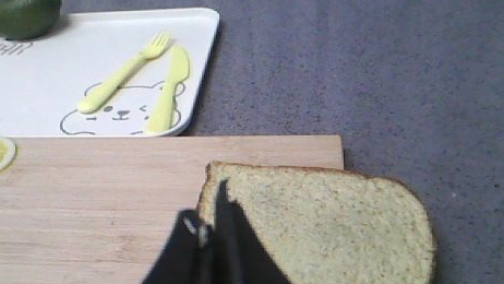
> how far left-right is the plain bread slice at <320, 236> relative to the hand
6.6 cm to the right to line up with the plain bread slice at <320, 236>.
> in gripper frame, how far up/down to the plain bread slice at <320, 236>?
The TCP, moving up or down in the tool frame to center on the plain bread slice at <320, 236>, needs to go 11.7 cm down.
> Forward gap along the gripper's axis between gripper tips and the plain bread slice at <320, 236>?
17.4 cm along the approach axis.
